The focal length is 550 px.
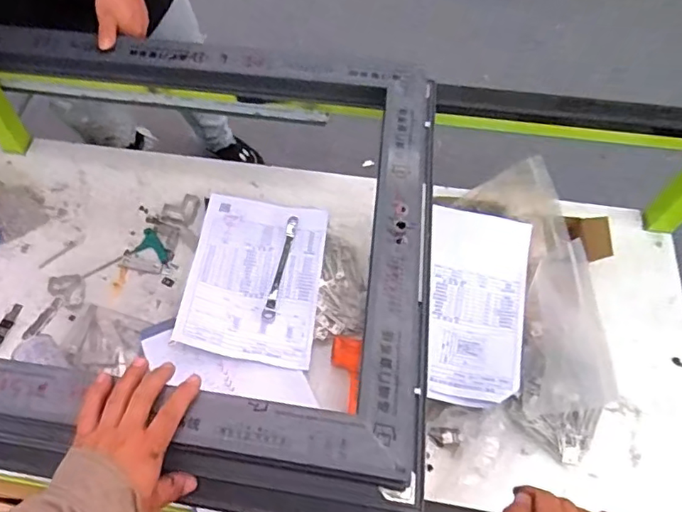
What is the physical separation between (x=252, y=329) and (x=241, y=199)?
0.24 metres

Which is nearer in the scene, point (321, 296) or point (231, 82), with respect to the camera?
point (231, 82)

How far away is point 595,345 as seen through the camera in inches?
29.00

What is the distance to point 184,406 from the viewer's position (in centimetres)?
50.5

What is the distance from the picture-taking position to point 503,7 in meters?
2.38

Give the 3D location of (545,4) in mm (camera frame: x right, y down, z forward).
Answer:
(853, -1067, 2447)

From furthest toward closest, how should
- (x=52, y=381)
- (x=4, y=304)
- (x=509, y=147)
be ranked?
1. (x=509, y=147)
2. (x=4, y=304)
3. (x=52, y=381)

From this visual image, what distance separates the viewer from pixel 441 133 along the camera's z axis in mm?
1808

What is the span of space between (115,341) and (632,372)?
0.81 m

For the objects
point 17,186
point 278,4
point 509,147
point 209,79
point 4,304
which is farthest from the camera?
point 278,4

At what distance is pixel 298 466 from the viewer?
507 millimetres

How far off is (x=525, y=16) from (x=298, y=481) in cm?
241.6

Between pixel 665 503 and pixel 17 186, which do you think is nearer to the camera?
pixel 665 503

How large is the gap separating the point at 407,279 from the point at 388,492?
0.702ft

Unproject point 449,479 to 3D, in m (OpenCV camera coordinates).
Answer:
(0.140, 0.299, 0.762)

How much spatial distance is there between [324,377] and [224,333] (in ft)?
0.55

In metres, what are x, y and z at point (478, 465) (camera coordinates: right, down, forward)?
(0.179, 0.280, 0.766)

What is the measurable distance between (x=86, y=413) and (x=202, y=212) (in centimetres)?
51.2

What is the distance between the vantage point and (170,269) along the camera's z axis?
90.3 centimetres

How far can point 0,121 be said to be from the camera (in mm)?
931

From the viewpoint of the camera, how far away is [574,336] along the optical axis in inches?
30.18

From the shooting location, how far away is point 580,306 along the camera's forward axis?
2.515 feet

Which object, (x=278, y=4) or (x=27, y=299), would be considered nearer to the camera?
(x=27, y=299)
